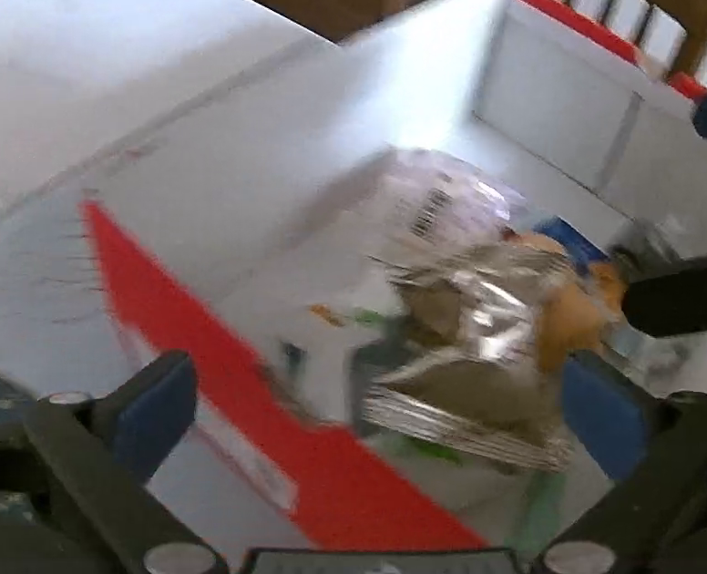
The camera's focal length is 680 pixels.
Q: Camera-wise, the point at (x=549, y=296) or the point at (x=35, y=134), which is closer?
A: The point at (x=549, y=296)
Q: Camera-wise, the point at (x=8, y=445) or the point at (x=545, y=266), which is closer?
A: The point at (x=8, y=445)
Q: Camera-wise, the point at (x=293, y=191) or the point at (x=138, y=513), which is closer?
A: The point at (x=138, y=513)
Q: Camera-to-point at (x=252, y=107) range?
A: 26.8 centimeters
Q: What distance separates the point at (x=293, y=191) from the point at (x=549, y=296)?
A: 13.3 centimeters
